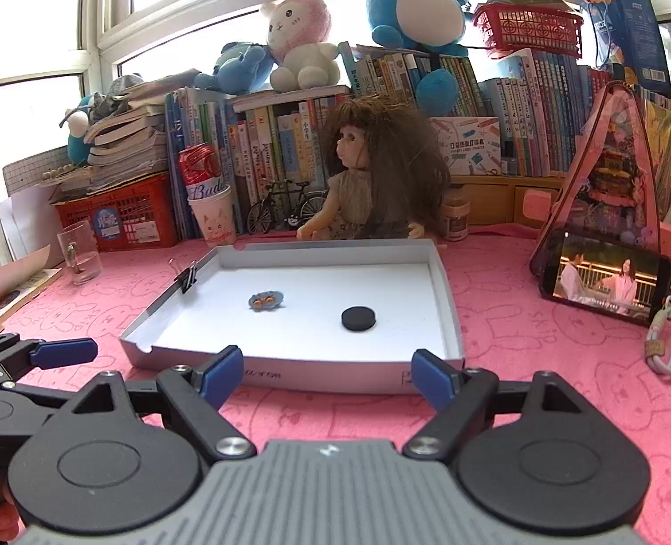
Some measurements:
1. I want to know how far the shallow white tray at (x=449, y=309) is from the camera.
10.9 inches
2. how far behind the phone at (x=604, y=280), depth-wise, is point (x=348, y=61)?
8.7 inches
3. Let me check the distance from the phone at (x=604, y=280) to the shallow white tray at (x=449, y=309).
7.7 inches
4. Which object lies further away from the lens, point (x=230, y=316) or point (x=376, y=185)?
point (x=376, y=185)
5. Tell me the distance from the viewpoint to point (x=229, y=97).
22.2 inches
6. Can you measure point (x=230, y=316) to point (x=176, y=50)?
30.4 inches
